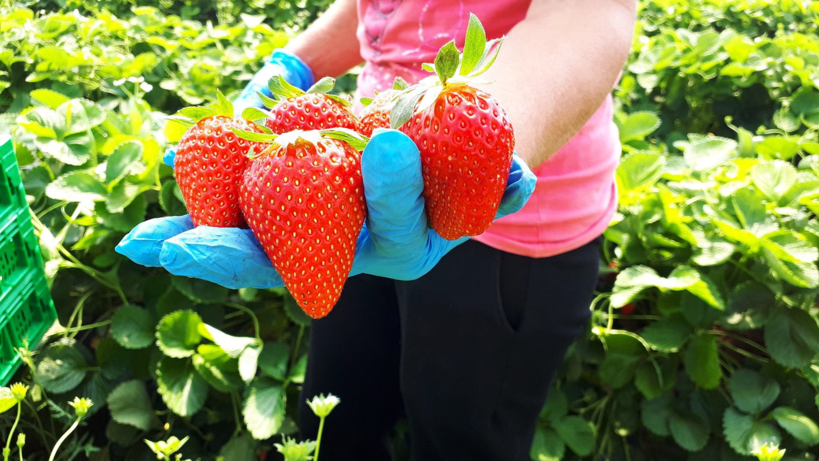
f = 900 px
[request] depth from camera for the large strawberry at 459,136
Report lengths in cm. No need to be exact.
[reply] 34 cm
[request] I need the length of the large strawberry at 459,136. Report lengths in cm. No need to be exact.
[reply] 9 cm
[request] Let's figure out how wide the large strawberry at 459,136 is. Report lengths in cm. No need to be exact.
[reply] 5 cm
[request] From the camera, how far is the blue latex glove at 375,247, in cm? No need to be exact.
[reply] 38 cm
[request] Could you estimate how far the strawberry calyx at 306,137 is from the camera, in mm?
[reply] 349 mm
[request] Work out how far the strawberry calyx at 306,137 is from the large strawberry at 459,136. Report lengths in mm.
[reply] 59 mm
